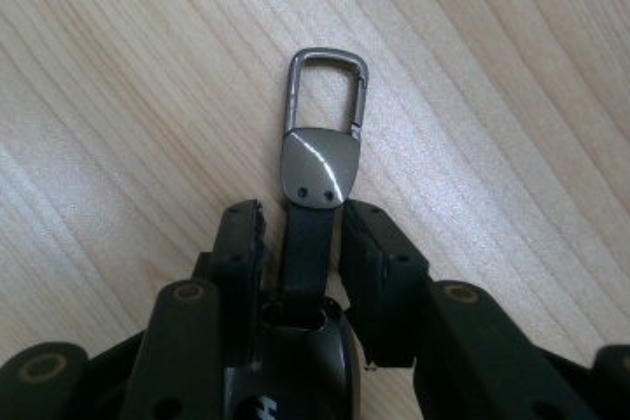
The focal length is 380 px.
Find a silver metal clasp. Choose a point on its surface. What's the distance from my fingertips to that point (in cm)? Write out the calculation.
Where the fingertips would meet: pixel (298, 231), depth ~ 11.2 cm
Silver metal clasp: pixel (319, 149), depth ~ 8.5 cm
Ahead = object depth - fingertip depth = 8.5 - 11.2 = -2.7 cm
Right of the fingertips ~ 0.2 cm
Down from the fingertips ~ -2.0 cm
Total distance = sqrt(ahead**2 + right**2 + down**2) = sqrt((-2.7)**2 + 0.2**2 + (-2.0)**2) = 3.4 cm
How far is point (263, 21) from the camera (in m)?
0.10
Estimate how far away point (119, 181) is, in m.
0.11
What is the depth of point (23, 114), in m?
0.11
